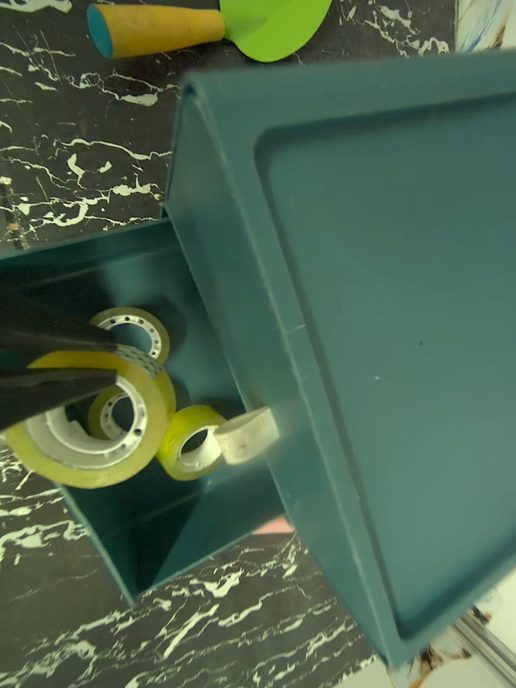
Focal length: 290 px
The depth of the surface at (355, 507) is 8.3cm.
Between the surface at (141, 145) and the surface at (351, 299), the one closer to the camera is the surface at (351, 299).
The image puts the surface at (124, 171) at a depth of 25.4cm.
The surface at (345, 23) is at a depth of 30.4cm.
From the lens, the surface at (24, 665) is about 26.1cm away.
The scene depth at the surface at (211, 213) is 8.0cm.
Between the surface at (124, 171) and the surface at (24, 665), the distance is 46.4cm.
